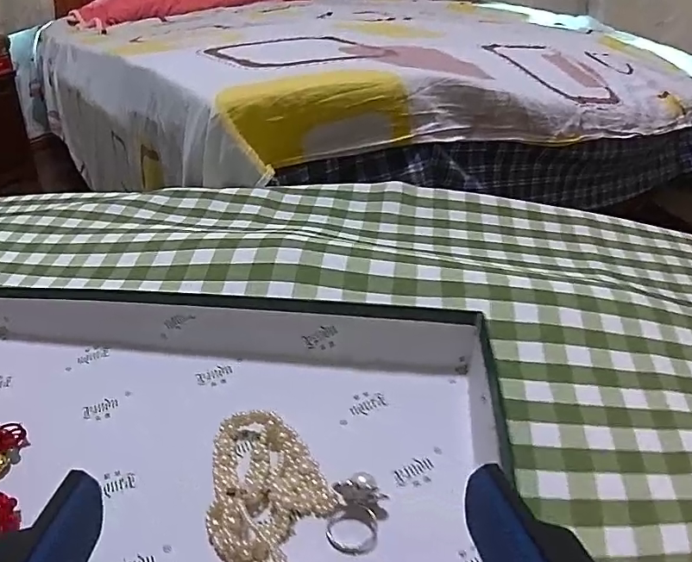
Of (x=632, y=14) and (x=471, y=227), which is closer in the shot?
(x=471, y=227)

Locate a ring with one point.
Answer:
[355, 527]

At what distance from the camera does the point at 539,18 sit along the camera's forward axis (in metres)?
1.59

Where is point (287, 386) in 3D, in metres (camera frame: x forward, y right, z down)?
(0.249, -0.028, 0.051)

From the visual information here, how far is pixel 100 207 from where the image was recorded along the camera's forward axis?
429mm

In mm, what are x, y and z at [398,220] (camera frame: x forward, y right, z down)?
(438, 44, -51)

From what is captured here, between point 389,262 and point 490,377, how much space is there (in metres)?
0.13

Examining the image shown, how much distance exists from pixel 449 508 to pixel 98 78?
0.97m

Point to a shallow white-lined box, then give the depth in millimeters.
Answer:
[488, 385], 217 millimeters

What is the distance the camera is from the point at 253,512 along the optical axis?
189 millimetres

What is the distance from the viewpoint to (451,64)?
0.69 meters

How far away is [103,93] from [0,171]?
4.506ft

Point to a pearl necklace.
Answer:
(255, 497)

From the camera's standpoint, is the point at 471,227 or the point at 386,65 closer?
the point at 471,227

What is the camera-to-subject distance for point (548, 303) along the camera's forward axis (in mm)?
305

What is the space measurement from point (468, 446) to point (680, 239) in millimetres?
378

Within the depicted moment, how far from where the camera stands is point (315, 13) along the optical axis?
1.34 metres

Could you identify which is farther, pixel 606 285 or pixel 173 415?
pixel 606 285

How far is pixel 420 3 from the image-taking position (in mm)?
1797

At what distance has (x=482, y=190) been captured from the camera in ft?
2.30
